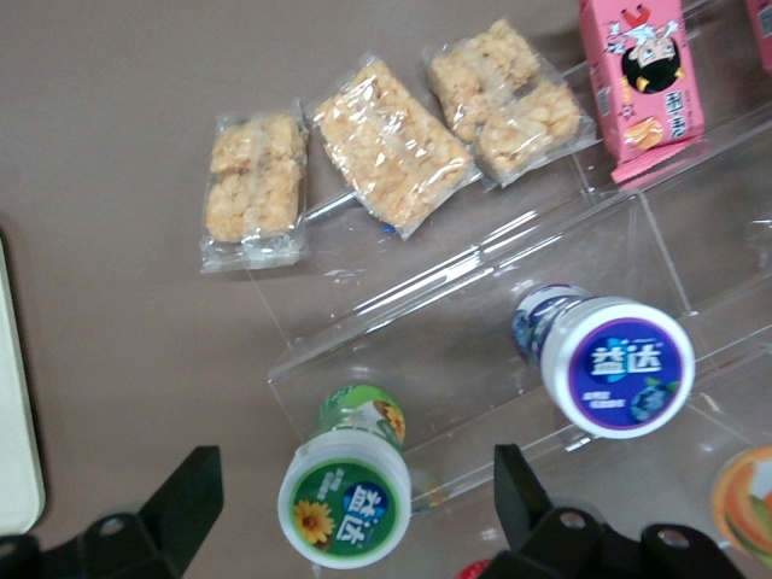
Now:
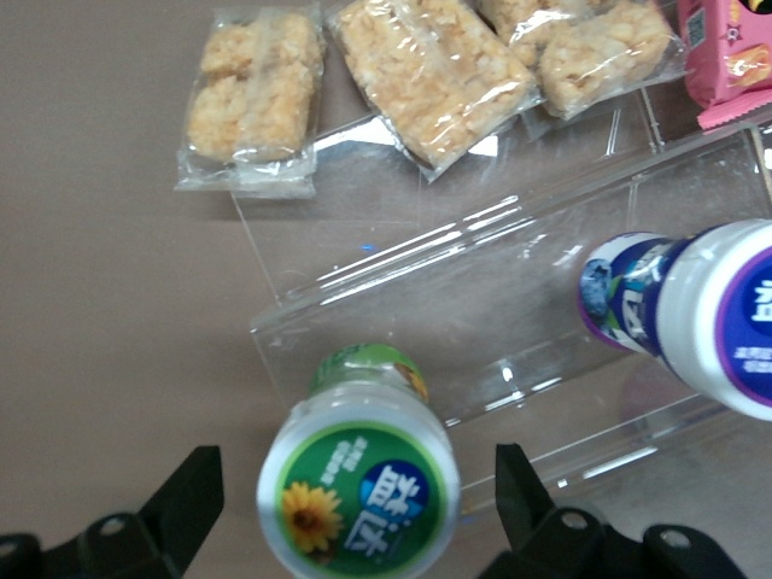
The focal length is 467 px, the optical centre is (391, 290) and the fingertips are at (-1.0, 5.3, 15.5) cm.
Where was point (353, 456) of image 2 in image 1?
[336, 481]
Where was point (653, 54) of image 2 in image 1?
[566, 131]
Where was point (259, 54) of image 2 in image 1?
[255, 155]
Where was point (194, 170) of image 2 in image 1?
[214, 254]
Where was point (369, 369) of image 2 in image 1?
[351, 413]
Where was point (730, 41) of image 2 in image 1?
[626, 117]
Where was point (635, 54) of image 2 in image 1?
[551, 133]
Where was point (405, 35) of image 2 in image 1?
[369, 125]
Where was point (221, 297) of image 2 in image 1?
[244, 344]
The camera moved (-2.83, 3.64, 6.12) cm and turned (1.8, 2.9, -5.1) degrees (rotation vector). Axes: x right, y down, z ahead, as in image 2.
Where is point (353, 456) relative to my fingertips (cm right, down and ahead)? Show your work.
Same point in image 1: (336, 481)
Lens distortion: small
With the camera's turn undone = (336, 481) rotated by (-1.8, -2.9, 5.1) degrees = (293, 493)
Disparity in x = 293 - 353 = -60 px
Pixels from centre = 293 - 391 = -98 px
Depth = (focal length × move right - pixels from centre × move ahead) / disparity = (467 × (-2.83) - (-98) × 6.12) / (-60) = (-1321.61 - (-599.76)) / (-60) = -721.85 / (-60) = 12.0 cm
Right of the camera = (x - centre x) × depth / focal length = (353 - 391) × 12.0 / 467 = -1.0 cm
Down from the camera = (y - centre y) × depth / focal length = (456 - 290) × 12.0 / 467 = 4.3 cm
From the fingertips = (right, down, depth) - fingertips = (-1.0, 4.3, 12.0) - (-1.0, 5.3, 15.5) = (0.0, -1.0, -3.5) cm
Is that point where the fingertips would close? maybe
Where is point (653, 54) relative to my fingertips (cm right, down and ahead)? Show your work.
Same point in image 1: (566, 131)
Lens distortion: small
With the camera's turn undone = (566, 131) rotated by (-1.8, -2.9, 5.1) degrees = (550, 165)
Disparity in y = 165 - 54 = 111 px
Pixels from centre = 165 - 290 = -125 px
Depth = (focal length × move down - pixels from centre × move ahead) / disparity = (467 × 3.64 - (-125) × 6.12) / 111 = (1699.88 - (-765)) / 111 = 2464.88 / 111 = 22.2 cm
Right of the camera ≈ 12.6 cm
Down from the camera ≈ -11.4 cm
From the fingertips = (right, down, depth) - fingertips = (12.6, -11.4, 22.2) - (-1.0, 5.3, 15.5) = (13.6, -16.7, 6.7) cm
Is that point where the fingertips would close? no
